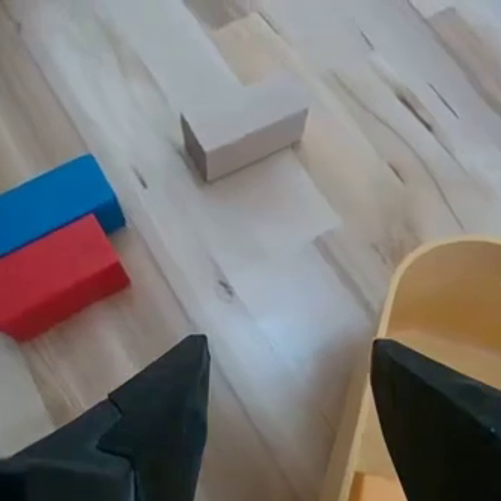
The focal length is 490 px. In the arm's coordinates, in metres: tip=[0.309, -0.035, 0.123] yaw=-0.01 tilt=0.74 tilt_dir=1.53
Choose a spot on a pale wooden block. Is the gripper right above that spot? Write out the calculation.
Pale wooden block: pixel (244, 124)
Spot straight below the gripper: (264, 413)
Offset right in the picture ≈ -0.011 m
Offset up in the picture ≈ 0.138 m
Picture right, in the arm's axes = (cos(yaw), sin(yaw)) = (cos(-0.01), sin(-0.01)) = (1.000, -0.010)
Picture up, in the arm's axes = (-sin(yaw), cos(yaw)) = (0.010, 1.000)
Move = offset right * picture right + offset up * picture up = -0.011 * (1.000, -0.010) + 0.138 * (0.010, 1.000) = (-0.010, 0.138) m
Target = tip + move = (0.309, -0.035) + (-0.010, 0.138) = (0.299, 0.103) m
Length of the move = sqrt((-0.010)^2 + 0.138^2) = 0.138 m
Lined up (within 0.02 m)? 0.138 >= 0.02, so no
